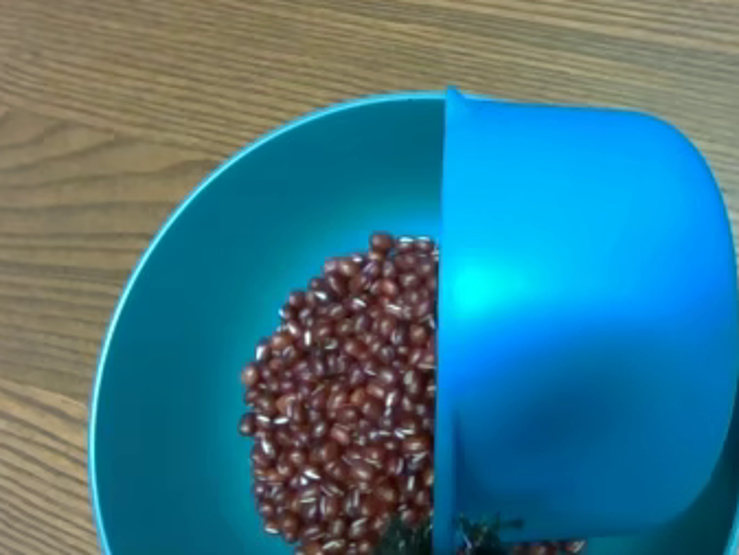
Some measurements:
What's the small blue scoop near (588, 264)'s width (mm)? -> 44 millimeters
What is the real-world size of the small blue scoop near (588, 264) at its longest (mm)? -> 71 millimeters
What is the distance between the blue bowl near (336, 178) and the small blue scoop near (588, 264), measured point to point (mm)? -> 125 millimeters
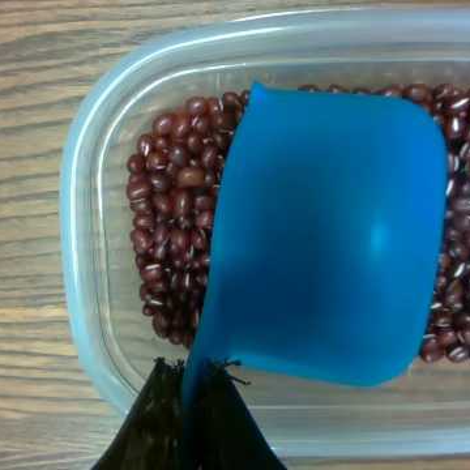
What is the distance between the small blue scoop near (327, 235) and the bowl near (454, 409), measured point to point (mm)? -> 137 millimeters
